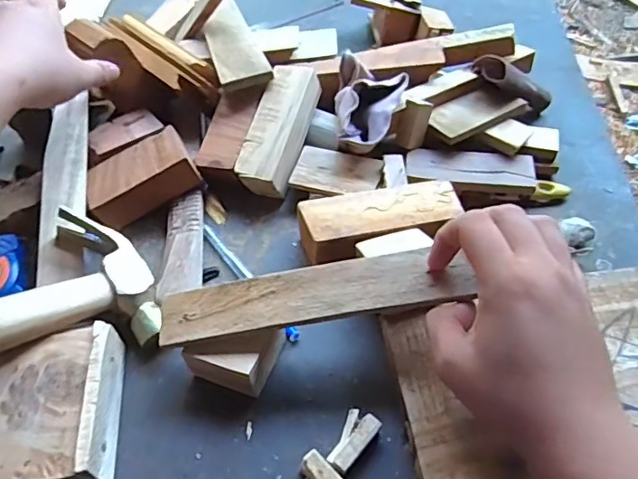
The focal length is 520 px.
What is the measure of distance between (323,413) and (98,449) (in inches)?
5.42

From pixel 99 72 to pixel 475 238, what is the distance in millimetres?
336

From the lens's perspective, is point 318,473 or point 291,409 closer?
point 318,473

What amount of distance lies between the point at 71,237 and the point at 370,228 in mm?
233

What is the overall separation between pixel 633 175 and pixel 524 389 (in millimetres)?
1506

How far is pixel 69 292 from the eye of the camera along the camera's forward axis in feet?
1.17

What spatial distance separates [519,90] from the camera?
1.572 feet

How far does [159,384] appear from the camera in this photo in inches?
14.30

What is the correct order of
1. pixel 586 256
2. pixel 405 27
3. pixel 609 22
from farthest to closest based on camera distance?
pixel 609 22 → pixel 405 27 → pixel 586 256

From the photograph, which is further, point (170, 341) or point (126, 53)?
point (126, 53)

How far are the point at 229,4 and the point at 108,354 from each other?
1.417ft

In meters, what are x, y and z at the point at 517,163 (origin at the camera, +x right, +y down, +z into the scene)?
(0.173, -0.066, 0.454)

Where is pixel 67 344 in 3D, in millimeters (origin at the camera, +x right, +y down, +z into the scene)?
(-165, 69, 343)

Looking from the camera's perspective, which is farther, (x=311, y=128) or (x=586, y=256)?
(x=311, y=128)

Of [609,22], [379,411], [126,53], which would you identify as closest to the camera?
[379,411]

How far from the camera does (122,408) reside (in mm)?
354

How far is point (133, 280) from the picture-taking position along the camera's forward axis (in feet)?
1.23

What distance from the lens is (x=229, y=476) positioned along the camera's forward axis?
12.69 inches

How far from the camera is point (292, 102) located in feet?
1.50

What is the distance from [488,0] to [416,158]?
0.35 metres

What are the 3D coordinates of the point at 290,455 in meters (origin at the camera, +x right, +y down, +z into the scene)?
(-0.018, 0.136, 0.329)

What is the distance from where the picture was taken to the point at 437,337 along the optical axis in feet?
0.98

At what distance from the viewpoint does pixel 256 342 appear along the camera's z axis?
33.4cm
